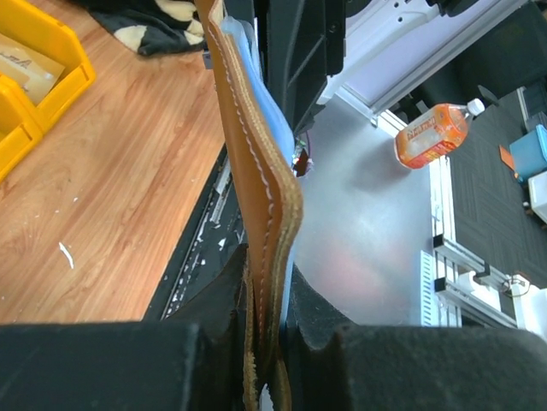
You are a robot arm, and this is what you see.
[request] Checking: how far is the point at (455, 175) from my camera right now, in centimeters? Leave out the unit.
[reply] 290.4
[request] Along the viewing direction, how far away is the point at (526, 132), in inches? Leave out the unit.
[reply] 168.6
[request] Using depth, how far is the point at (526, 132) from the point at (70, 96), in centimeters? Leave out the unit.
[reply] 503.1
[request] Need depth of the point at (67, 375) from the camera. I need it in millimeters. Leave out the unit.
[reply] 31
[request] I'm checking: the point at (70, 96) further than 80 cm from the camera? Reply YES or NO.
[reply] NO.
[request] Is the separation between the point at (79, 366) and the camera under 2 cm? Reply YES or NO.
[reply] NO.
